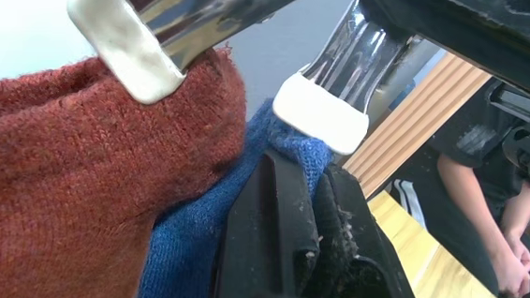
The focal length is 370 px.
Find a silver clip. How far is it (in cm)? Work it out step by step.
Position in the image: (323, 107)
Edges: (305, 133), (388, 32)
Apparent size = √((388 − 305)² + (133 − 32)²) = 131 px
Actual size ≈ 3.0 cm
Depth = focal length × actual size ÷ apparent size = 370 × 3.0 ÷ 131 = 8.5 cm
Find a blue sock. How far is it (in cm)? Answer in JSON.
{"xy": [183, 286], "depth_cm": 8.3}
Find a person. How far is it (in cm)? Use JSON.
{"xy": [492, 191], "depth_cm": 98.4}
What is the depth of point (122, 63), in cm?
6.3
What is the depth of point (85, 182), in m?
0.068
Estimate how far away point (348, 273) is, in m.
0.063
